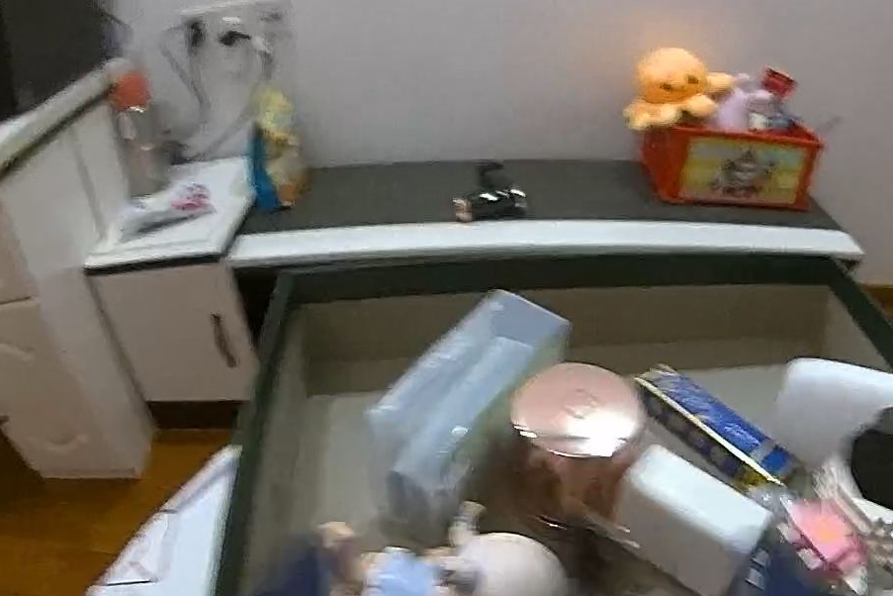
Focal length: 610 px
Operator: 27 millimetres wide hole, the copper cup pass or not
(yes/no)
Robot: no
Operator: Tell which is farther away: the red toy crate or the copper cup.
Robot: the red toy crate
